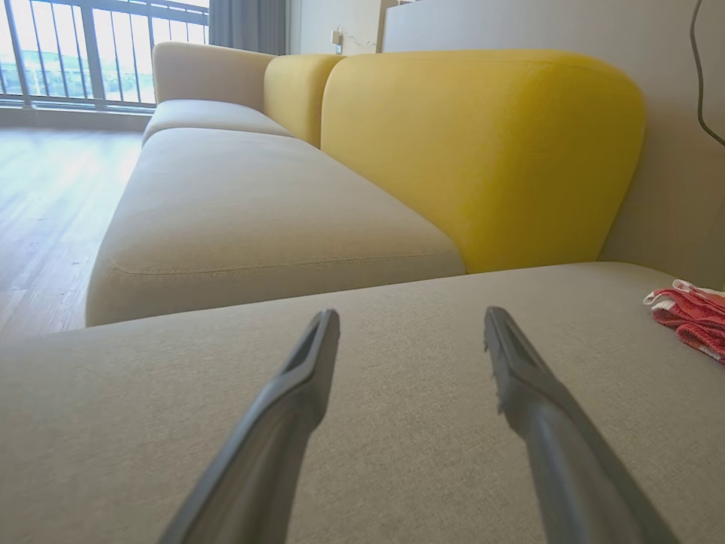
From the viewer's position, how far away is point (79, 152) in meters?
2.312

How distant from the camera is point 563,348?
0.317 meters

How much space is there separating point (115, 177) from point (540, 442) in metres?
2.339

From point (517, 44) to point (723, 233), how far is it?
0.673m

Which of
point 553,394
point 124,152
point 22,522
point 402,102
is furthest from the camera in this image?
point 124,152

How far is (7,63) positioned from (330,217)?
355.5 cm

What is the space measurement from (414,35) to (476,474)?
1.561 metres

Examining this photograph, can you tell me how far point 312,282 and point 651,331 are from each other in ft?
1.430

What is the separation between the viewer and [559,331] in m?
0.343

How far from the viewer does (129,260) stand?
0.504 m

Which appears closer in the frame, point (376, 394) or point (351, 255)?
point (376, 394)

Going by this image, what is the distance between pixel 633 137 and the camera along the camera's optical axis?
603mm

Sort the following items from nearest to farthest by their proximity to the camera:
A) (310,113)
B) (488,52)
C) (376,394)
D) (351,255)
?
(376,394)
(351,255)
(488,52)
(310,113)

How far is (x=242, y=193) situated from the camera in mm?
711

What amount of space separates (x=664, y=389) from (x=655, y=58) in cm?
65.6

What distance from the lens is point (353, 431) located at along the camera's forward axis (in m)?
0.225

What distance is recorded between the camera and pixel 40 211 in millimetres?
1503

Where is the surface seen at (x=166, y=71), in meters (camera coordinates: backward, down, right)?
(-2.289, -1.205, -1.172)

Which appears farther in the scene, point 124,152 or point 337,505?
point 124,152

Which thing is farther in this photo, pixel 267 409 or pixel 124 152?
pixel 124 152

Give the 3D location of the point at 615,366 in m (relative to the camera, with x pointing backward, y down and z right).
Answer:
(-0.299, 0.083, 0.220)

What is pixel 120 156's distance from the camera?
2.333m

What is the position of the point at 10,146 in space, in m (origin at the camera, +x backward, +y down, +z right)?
(-2.298, -0.743, -2.070)
